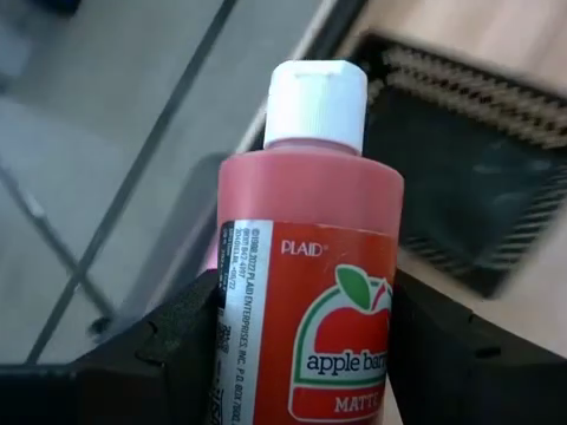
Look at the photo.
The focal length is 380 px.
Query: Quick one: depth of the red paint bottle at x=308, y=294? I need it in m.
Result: 0.074
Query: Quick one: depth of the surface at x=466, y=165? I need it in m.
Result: 0.263
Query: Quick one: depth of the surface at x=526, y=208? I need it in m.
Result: 0.243
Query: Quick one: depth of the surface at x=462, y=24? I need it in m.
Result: 0.284
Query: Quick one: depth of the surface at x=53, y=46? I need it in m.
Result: 2.203
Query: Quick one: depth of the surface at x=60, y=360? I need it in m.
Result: 1.685
